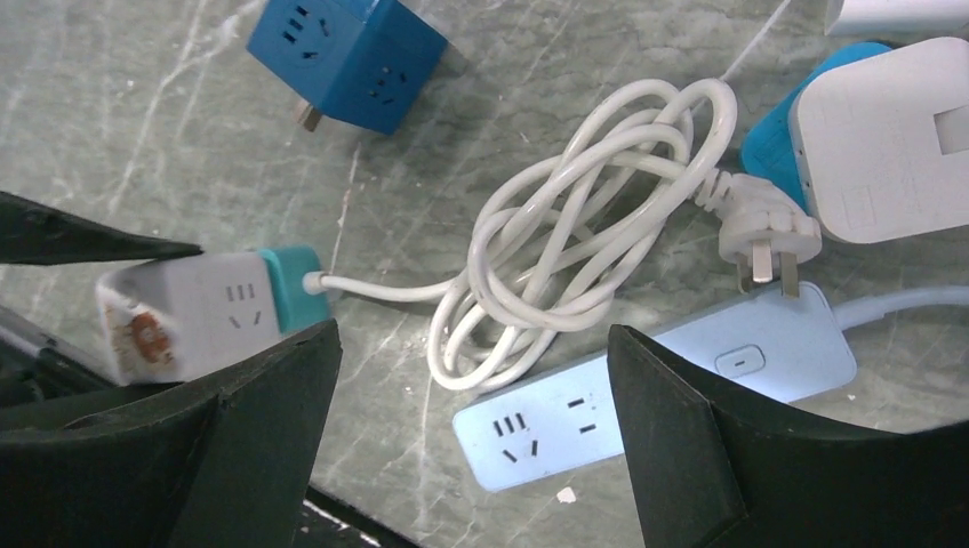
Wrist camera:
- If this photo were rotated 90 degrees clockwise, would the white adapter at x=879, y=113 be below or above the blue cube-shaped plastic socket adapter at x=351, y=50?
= below
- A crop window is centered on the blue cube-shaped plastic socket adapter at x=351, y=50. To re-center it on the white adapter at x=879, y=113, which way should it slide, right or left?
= right
